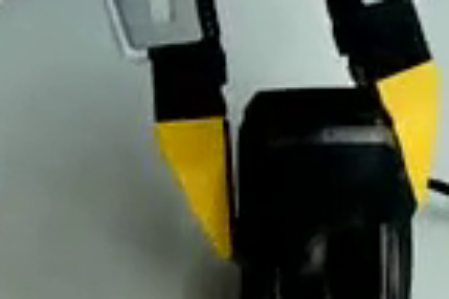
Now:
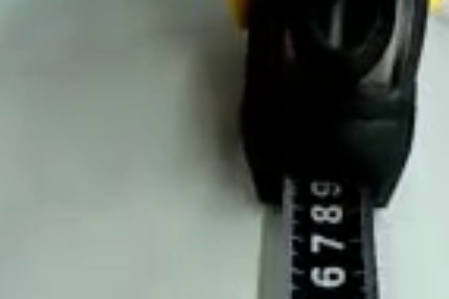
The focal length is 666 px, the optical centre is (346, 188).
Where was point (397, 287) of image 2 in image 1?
out of view
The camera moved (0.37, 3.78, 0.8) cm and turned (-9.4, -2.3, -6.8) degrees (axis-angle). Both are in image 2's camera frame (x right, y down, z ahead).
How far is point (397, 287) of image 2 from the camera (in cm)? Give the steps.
Same point in image 1: out of view, so can't triangulate
Depth by eye ≈ 17.4 cm
